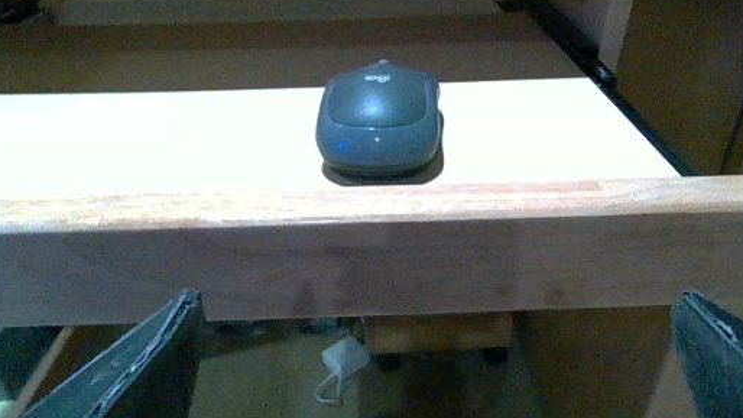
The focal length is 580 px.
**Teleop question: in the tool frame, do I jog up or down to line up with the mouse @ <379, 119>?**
Down.

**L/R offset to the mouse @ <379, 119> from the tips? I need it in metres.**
0.012 m to the left.

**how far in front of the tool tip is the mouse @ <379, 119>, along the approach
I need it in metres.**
0.157 m.

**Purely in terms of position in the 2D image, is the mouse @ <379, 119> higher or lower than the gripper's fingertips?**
Higher.

